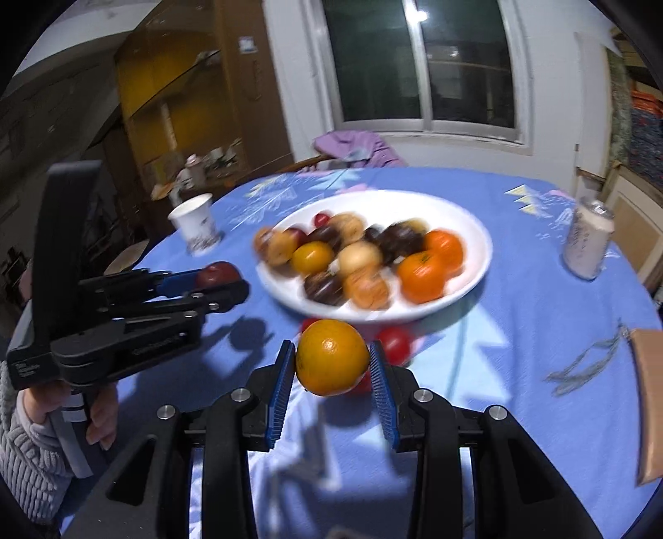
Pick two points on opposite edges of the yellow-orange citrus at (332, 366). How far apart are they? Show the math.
Actual span ≈ 3.8 cm
Endpoints: (332, 319), (332, 396)
Span in the image = 396 - 319 = 77 px
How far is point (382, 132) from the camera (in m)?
1.26
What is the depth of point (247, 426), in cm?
6.7
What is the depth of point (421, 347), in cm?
19.3
